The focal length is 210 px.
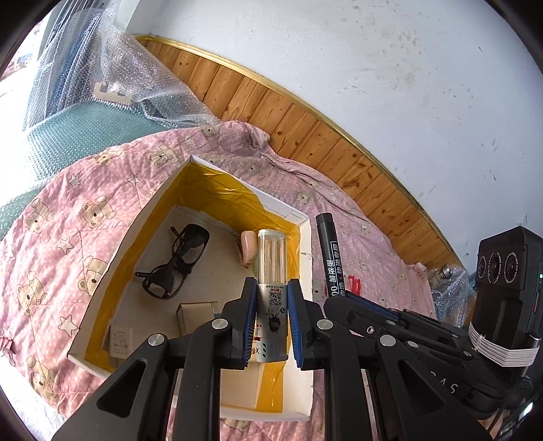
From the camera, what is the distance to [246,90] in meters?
0.549

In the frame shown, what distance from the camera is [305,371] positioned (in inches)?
7.15

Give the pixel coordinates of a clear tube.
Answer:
[270,268]

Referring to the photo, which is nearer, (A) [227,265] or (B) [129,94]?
(A) [227,265]

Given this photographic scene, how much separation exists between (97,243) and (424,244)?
1.066m

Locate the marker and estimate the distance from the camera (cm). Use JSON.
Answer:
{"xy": [331, 253], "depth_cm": 14.8}

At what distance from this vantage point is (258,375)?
9.94 inches

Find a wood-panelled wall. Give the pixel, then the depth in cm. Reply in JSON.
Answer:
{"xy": [305, 126], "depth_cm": 58.9}

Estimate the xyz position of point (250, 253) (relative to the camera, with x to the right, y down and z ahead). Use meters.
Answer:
(-0.036, 0.042, 0.358)

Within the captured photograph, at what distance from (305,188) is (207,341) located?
1.984 feet

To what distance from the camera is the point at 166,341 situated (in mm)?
67

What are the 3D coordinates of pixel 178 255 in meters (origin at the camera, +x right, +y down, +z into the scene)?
(-0.138, 0.038, 0.283)

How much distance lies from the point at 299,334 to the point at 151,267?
268 millimetres

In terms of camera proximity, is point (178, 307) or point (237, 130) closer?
point (178, 307)

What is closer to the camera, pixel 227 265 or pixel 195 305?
pixel 195 305

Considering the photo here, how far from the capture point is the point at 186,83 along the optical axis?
552 millimetres

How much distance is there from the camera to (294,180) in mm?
638

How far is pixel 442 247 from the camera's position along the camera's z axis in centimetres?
72.3

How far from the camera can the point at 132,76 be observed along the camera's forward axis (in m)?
0.408

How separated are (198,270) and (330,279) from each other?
0.232m

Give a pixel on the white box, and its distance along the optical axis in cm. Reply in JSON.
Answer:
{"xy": [307, 258], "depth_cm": 29.0}
